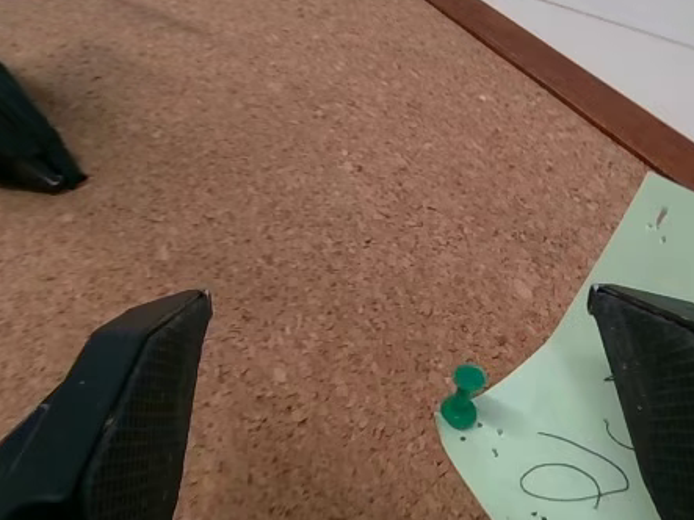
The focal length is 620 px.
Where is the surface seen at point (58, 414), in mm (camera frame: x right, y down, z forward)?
(-30, 16, 64)

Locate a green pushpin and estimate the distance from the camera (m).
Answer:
(461,397), 0.130 m

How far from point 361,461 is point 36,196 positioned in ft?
0.43

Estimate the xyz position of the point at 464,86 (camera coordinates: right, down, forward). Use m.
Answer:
(0.042, -0.062, 0.219)

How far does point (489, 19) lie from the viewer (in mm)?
248

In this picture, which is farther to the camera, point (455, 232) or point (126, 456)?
point (455, 232)

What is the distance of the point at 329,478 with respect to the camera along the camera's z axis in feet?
0.41

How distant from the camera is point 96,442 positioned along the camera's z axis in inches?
2.40

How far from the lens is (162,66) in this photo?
0.772 feet

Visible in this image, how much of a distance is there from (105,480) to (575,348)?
0.365ft

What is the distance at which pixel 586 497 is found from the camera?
0.12 m

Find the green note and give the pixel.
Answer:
(574, 409)

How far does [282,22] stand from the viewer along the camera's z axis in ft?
0.84

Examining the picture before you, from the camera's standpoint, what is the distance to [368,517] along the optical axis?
0.393ft

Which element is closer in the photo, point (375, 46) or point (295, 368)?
point (295, 368)

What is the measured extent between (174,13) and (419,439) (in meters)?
0.22

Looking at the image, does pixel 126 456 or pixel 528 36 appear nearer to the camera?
pixel 126 456

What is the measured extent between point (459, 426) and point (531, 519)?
0.072ft

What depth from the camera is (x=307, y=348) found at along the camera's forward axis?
0.15 m
